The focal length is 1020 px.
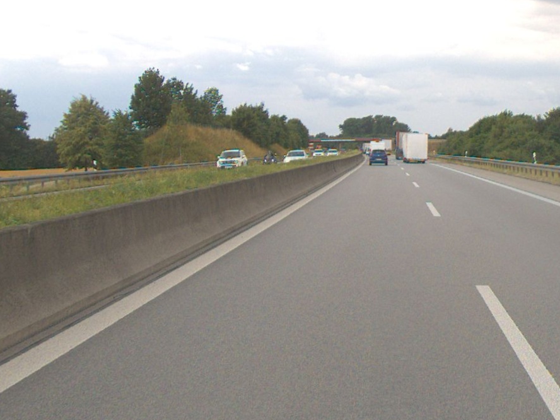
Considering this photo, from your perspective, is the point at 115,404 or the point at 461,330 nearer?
the point at 115,404

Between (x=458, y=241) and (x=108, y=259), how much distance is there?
23.2ft

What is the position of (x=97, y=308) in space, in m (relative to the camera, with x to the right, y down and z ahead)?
(-1.69, 0.87, 9.93)

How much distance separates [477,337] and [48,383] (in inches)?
130

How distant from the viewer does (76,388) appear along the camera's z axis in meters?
6.74

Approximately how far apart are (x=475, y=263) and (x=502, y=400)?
7331 mm

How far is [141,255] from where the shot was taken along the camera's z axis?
1252cm

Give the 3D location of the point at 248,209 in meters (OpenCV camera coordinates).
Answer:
(-0.63, -0.02, 21.43)

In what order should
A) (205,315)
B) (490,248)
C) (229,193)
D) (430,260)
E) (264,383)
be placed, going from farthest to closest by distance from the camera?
(229,193) > (490,248) > (430,260) > (205,315) > (264,383)

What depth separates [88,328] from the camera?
349 inches

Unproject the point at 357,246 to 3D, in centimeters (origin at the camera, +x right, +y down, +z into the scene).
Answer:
(121, 54, 1579)

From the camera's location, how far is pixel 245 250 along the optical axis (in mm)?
15331

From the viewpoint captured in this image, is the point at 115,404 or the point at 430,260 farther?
the point at 430,260

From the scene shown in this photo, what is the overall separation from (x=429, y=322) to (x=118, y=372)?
2964mm

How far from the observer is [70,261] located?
10262mm

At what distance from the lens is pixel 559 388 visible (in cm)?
638

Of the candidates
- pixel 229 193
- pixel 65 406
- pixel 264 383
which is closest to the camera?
pixel 65 406

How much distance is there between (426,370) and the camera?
7051 millimetres

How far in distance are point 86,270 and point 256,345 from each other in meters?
3.14

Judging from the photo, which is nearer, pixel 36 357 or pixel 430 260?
pixel 36 357

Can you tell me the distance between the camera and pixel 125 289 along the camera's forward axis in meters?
11.2

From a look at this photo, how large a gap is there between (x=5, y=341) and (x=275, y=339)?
2.04 m

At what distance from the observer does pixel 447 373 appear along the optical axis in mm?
6878
